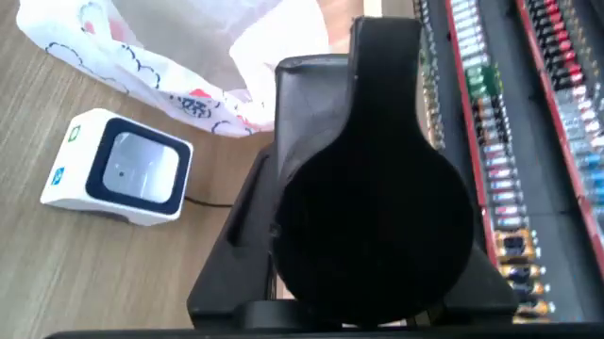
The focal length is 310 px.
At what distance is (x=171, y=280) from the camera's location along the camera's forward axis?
1.219 ft

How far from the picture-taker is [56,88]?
304 millimetres

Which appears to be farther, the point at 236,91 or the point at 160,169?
the point at 236,91

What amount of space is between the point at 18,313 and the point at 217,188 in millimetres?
250

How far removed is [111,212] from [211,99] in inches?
6.19

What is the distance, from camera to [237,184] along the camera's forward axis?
19.61 inches

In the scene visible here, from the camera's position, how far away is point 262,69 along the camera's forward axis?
451mm

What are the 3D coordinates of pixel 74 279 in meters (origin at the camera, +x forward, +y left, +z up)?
(0.290, 0.216, -0.106)

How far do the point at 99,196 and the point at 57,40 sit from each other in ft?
0.530

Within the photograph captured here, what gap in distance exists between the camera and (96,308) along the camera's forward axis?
11.85 inches

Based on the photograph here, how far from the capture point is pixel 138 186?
298 millimetres

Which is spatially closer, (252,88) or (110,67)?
(110,67)

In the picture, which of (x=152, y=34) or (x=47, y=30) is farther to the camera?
(x=152, y=34)

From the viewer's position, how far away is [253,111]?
38.2 cm

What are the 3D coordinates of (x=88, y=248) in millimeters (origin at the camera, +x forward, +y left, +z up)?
(304, 212, -80)

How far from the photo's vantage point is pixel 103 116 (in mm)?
286

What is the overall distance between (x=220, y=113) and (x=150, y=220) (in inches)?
5.70

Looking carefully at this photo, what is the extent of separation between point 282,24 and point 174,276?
14.70 inches

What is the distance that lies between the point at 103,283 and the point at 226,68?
1.076 ft

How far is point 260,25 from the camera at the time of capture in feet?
1.488

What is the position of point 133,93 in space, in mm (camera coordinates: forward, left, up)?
(349, 191, 85)
